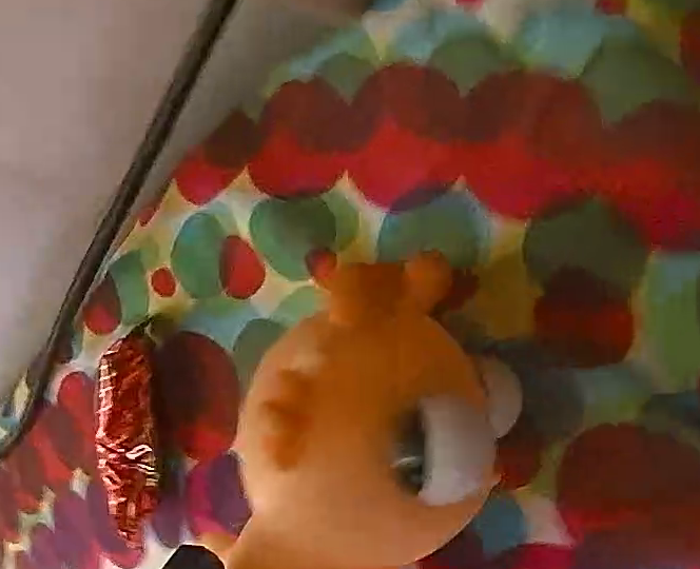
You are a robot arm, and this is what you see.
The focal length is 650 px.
Under 4 in from the camera, pixel column 209, row 424? Reply YES or NO.

NO

What's the z-distance of pixel column 529, row 451 from the camera, in inches?

4.6 in

Depth reading at pixel column 627, row 361, in inches?

4.2 in

In terms of distance to the camera, which is greater: pixel column 278, row 301 or pixel column 647, row 372?

Pixel column 278, row 301

Pixel column 193, row 459: less than 3 in from camera? Reply YES or NO.

NO

What's the depth of pixel column 479, row 12 in this frame, in inches?

5.0 in

Distance of pixel column 209, row 424 relative to pixel column 627, row 361, in inches?

4.2 in

